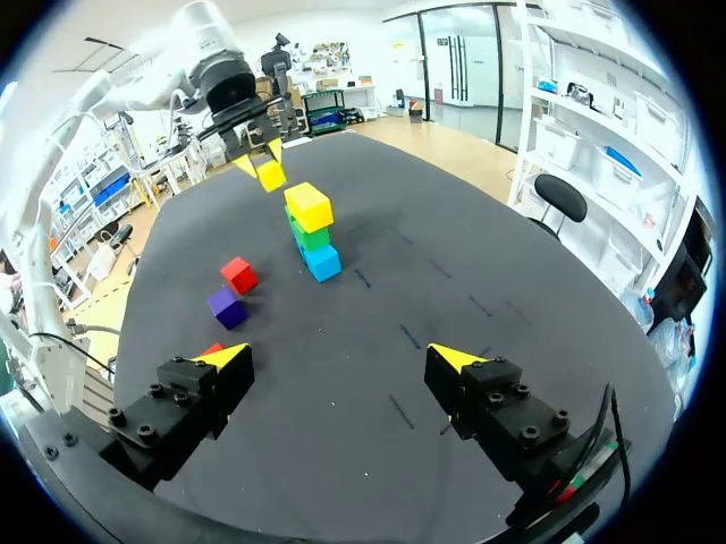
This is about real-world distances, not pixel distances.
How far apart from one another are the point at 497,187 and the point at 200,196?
2264 mm

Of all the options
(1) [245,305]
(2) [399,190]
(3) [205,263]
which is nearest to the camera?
(1) [245,305]

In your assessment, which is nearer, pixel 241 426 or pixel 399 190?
pixel 241 426

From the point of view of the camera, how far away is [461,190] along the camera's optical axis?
0.388 meters

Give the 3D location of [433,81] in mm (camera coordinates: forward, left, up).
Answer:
(3144, -1541, 3273)

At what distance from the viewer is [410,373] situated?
7.35 inches

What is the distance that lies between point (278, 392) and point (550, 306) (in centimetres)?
30.5

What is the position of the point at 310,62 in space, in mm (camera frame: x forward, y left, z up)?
(3073, 654, 3548)

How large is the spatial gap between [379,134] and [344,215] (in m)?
3.368

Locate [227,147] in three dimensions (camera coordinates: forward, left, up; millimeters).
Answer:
(267, 162, 157)

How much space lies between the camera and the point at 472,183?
6.262ft

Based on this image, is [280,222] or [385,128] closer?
[280,222]

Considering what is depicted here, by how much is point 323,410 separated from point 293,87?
395.4cm

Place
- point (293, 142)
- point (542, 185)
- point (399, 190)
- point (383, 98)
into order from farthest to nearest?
1. point (383, 98)
2. point (293, 142)
3. point (542, 185)
4. point (399, 190)

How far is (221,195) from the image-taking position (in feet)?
1.657

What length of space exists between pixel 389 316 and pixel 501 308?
0.124 meters

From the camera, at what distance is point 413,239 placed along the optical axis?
30.9 centimetres

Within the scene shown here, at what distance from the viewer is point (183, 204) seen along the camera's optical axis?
0.524 m

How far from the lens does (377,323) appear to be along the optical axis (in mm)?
228

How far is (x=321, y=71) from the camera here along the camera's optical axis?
325.9cm

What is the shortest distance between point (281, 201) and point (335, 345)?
310 millimetres

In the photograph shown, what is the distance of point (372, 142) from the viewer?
0.622 m

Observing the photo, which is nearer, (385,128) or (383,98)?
(385,128)
